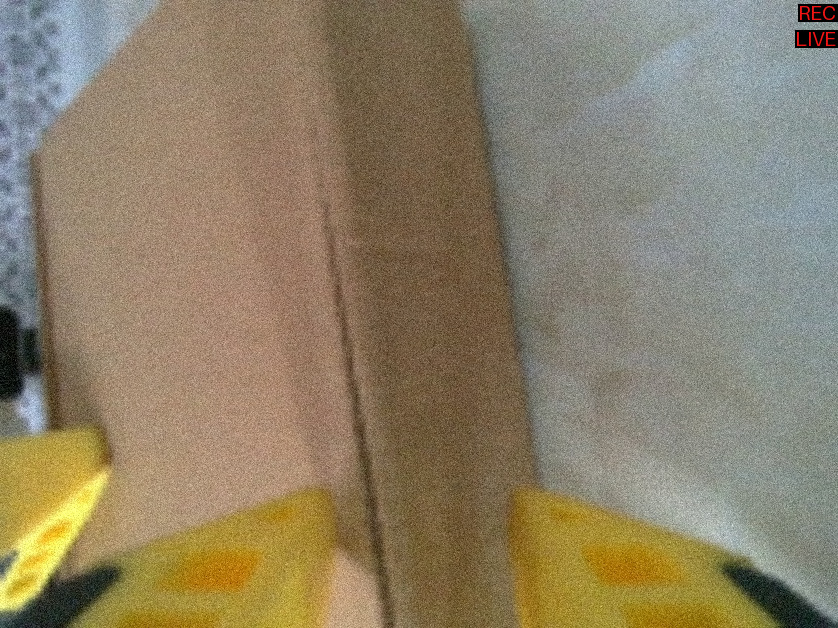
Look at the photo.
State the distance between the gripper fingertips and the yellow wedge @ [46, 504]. Estimated at 12.3 cm.
